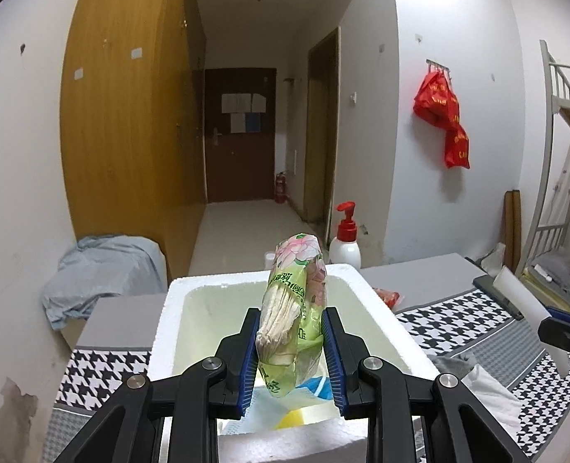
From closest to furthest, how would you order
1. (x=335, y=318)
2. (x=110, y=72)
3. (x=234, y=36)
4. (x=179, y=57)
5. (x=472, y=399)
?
(x=472, y=399)
(x=335, y=318)
(x=110, y=72)
(x=179, y=57)
(x=234, y=36)

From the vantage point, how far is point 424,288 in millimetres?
479

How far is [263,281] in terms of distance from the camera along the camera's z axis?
0.749 feet

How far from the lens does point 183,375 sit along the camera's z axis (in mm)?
69

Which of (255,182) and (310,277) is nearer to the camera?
(310,277)

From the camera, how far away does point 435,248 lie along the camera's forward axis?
1.580 m

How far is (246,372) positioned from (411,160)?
150.4cm

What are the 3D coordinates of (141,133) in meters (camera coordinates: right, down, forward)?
(-0.707, -0.498, 1.056)

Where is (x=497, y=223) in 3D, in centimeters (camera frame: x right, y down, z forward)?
(188.0, -10.8, 168.9)

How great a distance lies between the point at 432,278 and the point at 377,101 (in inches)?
49.94

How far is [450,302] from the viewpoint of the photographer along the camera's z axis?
43.0 cm

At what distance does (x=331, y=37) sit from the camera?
5.800 feet

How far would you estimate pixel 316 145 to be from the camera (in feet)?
8.818

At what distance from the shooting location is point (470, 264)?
1.872 ft

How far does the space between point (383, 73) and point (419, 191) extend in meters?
0.756

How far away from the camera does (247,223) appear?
3.014m

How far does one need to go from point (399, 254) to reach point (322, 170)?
1548mm

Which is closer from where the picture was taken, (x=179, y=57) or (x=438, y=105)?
(x=438, y=105)

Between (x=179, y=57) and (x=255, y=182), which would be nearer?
(x=179, y=57)

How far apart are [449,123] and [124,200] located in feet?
6.036

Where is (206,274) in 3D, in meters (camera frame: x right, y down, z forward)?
(-0.620, 0.335, 1.927)

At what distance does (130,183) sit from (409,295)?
4.274 feet

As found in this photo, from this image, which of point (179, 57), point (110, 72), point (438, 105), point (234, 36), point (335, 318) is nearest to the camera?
point (335, 318)
